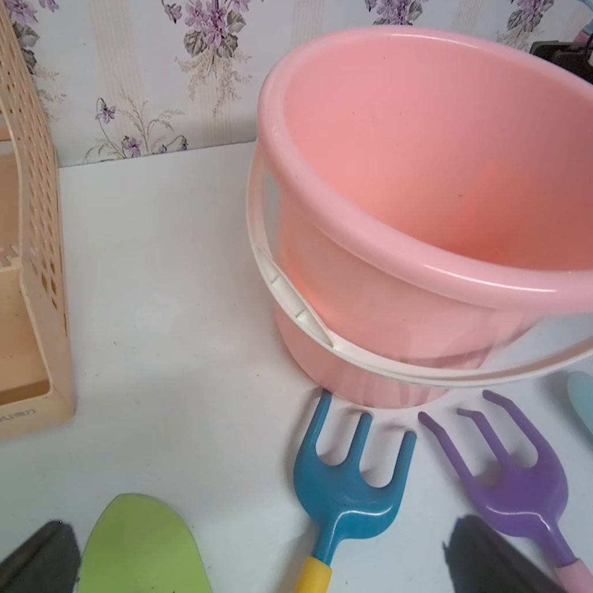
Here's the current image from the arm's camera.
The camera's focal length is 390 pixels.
Q1. Suppose the blue fork at (348, 489) is centered in the frame; which way should the camera turn to center the green shovel at (143, 578) instead, left or right?
A1. Left.

Q2. If x runs from the photo's left edge rightward, is the blue fork at (348, 489)'s x minus the green shovel at (143, 578)'s x negative?
A2. No.

Q3. Ranked by vertical place in the image, with rank 1 nearest the top edge, which of the green shovel at (143, 578) or the blue fork at (348, 489) has the lower-numbered rank?
A3. The blue fork.

